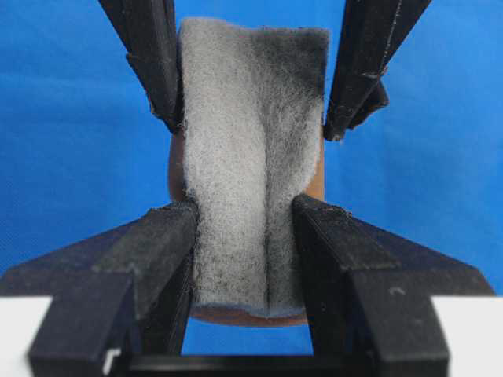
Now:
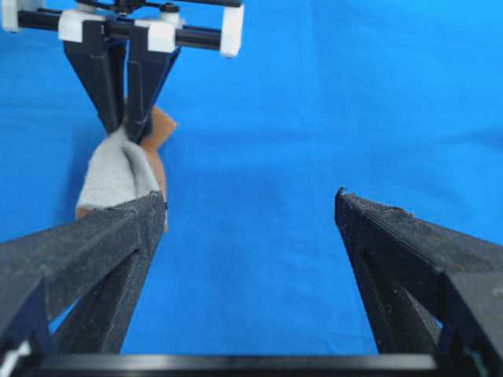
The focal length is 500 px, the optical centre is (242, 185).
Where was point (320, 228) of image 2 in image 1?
hidden
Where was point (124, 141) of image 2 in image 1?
moved
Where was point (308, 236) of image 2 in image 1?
hidden
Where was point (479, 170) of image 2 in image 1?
out of view
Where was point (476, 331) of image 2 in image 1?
on the gripper
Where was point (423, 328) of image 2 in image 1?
on the gripper
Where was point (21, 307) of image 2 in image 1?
on the gripper
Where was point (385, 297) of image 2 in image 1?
on the gripper
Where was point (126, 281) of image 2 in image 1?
on the gripper
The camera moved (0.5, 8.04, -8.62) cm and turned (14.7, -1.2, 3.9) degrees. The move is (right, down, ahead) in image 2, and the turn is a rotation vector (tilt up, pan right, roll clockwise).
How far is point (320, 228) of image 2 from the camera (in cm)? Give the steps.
In image 1: hidden, so can't triangulate
Depth ~ 33.3 cm
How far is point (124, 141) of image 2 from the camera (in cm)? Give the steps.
In image 1: it moved, so can't triangulate
Depth ~ 29.2 cm
